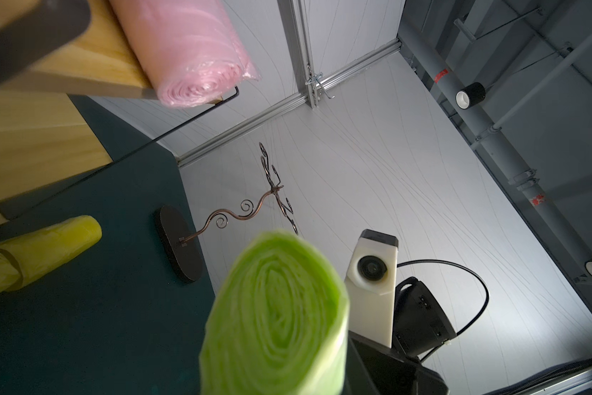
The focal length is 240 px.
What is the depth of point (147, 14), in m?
0.104
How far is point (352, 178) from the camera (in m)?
0.811
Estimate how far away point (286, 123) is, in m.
0.935
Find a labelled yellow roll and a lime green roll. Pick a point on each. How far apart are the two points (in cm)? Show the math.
Labelled yellow roll: at (41, 250), depth ≈ 31.5 cm
Lime green roll: at (273, 349), depth ≈ 7.0 cm
Offset in the image plane ≈ 32.7 cm
Depth offset = 31.5 - 7.0 = 24.5 cm
Total distance = √(offset in the image plane² + depth offset²) = √(32.7² + 24.5²) = 40.9 cm
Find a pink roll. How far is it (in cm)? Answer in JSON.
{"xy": [193, 56], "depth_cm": 10.9}
